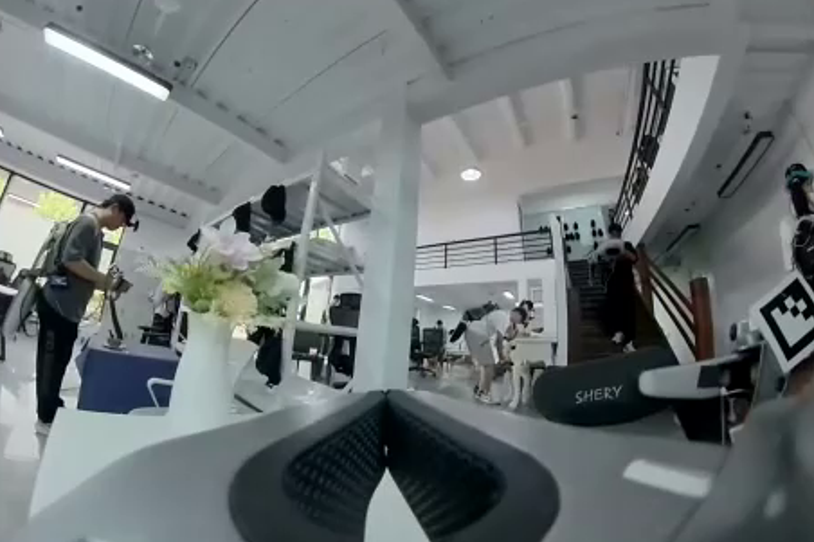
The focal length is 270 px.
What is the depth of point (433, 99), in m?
1.85
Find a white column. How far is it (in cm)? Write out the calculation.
Location: (389, 236)
Edge pixels: (366, 249), (414, 254)
Apparent span = sqrt((414 - 366)^2 + (254 - 249)^2) = 48 px
Real span: about 29.8 cm
Distance = focal length * real span / apparent span = 270 * 29.8 / 48 = 167.6 cm
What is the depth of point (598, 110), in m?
4.64
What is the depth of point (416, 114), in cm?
200.0
